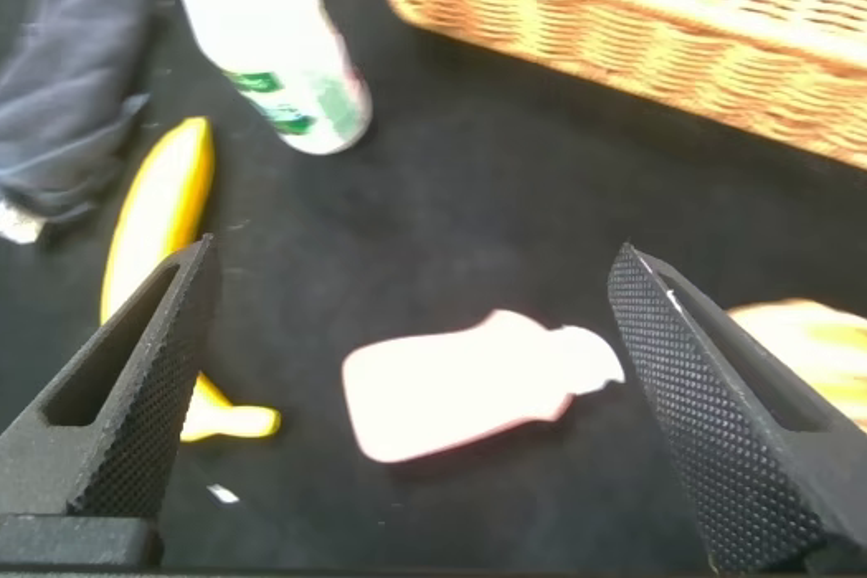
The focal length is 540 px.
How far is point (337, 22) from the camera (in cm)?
32.0
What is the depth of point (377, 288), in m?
0.281
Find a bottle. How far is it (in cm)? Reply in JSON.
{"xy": [266, 33], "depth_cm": 21.3}
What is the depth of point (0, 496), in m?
0.066
